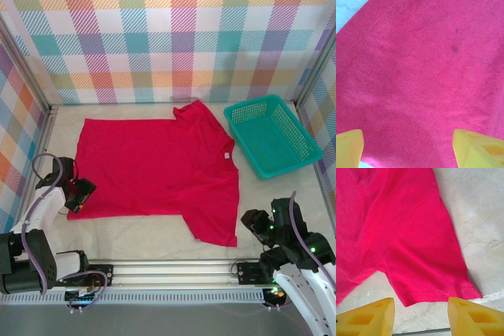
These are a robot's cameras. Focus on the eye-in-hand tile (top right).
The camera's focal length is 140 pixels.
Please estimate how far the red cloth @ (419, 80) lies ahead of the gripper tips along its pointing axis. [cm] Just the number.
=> 6
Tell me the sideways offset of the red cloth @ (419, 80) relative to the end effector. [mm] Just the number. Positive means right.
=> +12
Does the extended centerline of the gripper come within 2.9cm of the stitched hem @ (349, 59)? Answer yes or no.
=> No
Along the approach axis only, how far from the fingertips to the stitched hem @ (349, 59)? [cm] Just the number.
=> 4
